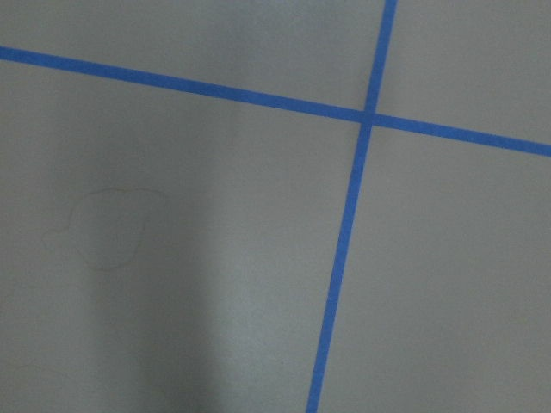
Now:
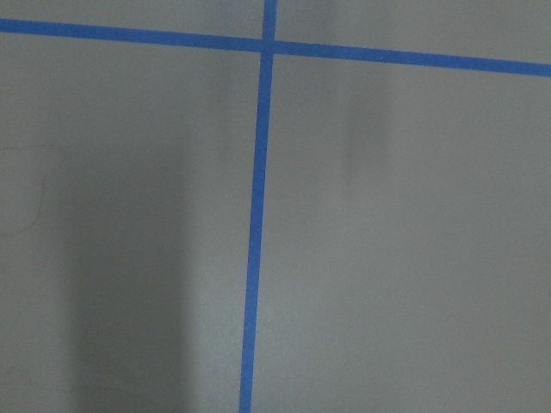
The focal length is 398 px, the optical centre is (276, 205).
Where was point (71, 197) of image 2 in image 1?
[168, 240]
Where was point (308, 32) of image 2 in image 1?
[407, 108]
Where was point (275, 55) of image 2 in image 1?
[373, 127]
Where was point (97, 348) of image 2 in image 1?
[175, 381]
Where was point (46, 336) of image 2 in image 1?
[128, 366]
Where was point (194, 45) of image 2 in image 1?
[299, 110]
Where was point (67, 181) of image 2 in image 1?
[166, 225]
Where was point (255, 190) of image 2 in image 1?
[339, 250]
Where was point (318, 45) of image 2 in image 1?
[414, 121]
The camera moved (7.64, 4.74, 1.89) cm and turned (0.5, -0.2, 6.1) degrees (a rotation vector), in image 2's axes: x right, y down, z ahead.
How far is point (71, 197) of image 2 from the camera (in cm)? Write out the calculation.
Same point in image 1: (168, 240)
Lens distortion: small
Without the rotation = (168, 240) rotated by (-0.5, 0.2, -6.1) degrees = (174, 255)
Parallax in x = 174 − 71 = 103 px
Pixels from centre = 174 − 276 = -102 px
Depth = (focal length × move right − pixels from centre × move ahead) ÷ parallax = (398 × 7.64 − (-102) × 1.89) ÷ 103 = (3040.72 − (-192.78)) ÷ 103 = 3233.5 ÷ 103 = 31.4 cm
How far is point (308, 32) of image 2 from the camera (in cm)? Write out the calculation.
Same point in image 1: (407, 108)
Lens distortion: small
Without the rotation = (407, 108) rotated by (-0.5, 0.2, -6.1) degrees = (397, 98)
Parallax in x = 397 − 308 = 89 px
Pixels from centre = 397 − 276 = 121 px
Depth = (focal length × move right − pixels from centre × move ahead) ÷ parallax = (398 × 7.64 − 121 × 1.89) ÷ 89 = (3040.72 − 228.69) ÷ 89 = 2812.03 ÷ 89 = 31.6 cm
